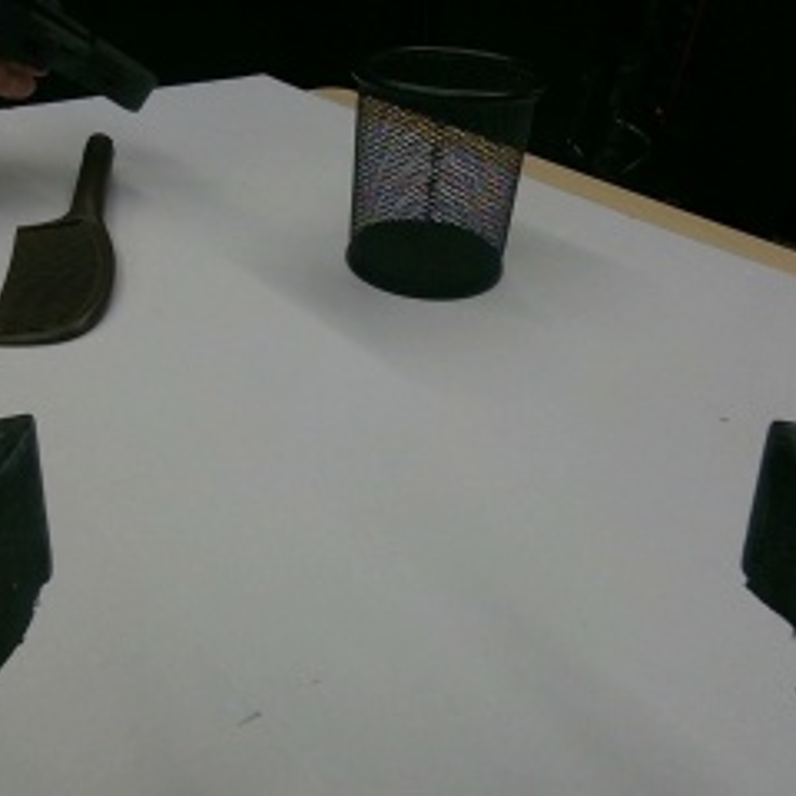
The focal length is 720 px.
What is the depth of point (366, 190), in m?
0.343
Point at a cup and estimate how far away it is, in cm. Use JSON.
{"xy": [446, 114], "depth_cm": 30.3}
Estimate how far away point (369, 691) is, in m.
0.187
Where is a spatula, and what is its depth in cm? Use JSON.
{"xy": [54, 296], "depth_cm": 32.7}
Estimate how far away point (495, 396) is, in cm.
29.3
